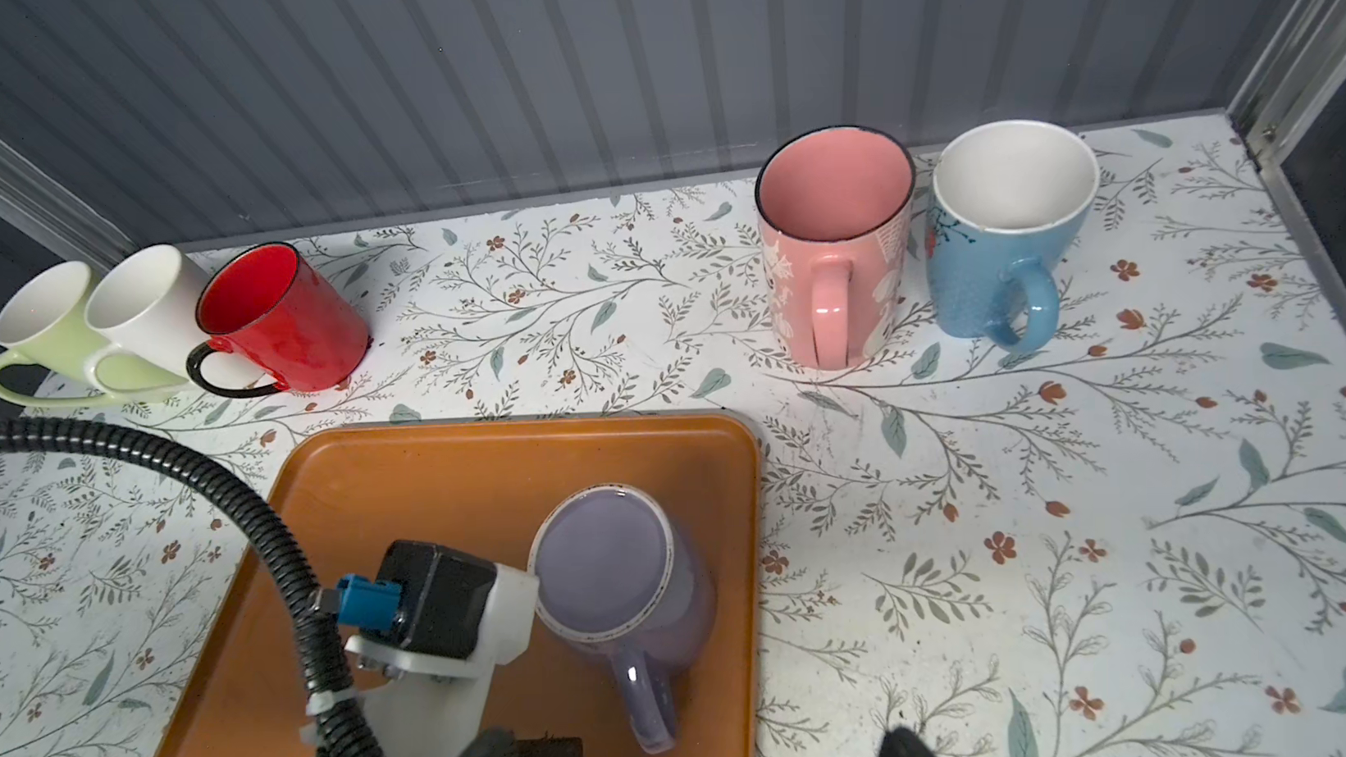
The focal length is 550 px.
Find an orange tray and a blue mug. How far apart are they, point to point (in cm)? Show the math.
Orange tray: pixel (466, 486), depth ≈ 40.4 cm
Blue mug: pixel (1018, 169), depth ≈ 32.9 cm
Difference in the image plane ≈ 40.4 cm
Depth difference = 40.4 - 32.9 = 7.5 cm
Distance = √(difference in the image plane² + depth difference²) = √(40.4² + 7.5²) = 41.1 cm
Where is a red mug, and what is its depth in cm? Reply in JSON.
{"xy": [318, 339], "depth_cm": 45.1}
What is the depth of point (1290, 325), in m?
0.335
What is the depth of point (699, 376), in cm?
41.0
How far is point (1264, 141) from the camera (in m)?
0.428
